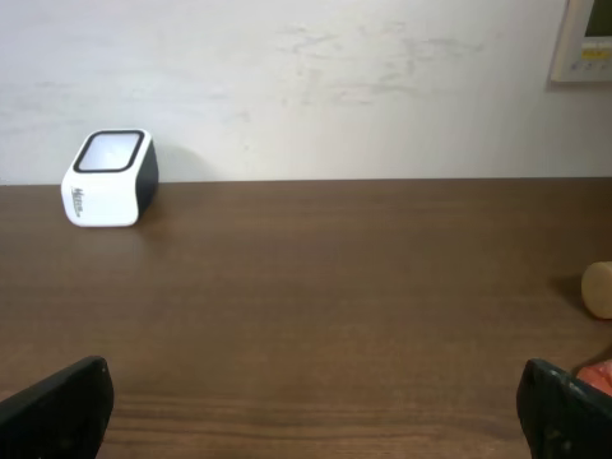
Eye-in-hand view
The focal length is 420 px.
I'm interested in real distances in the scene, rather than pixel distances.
The estimated distance from point (38, 270) to point (258, 42) is 0.377 m.
Of point (556, 379) and point (241, 379), the more distant from the viewpoint is point (241, 379).
The camera sees point (22, 335) at a depth of 0.354 m.
Between point (258, 42) and point (38, 270), the nearer to the camera turns out to be point (38, 270).
Between point (550, 430) and point (163, 96), the lens is nearest to point (550, 430).
The distance from point (241, 379) to point (163, 96) is 0.427 m.
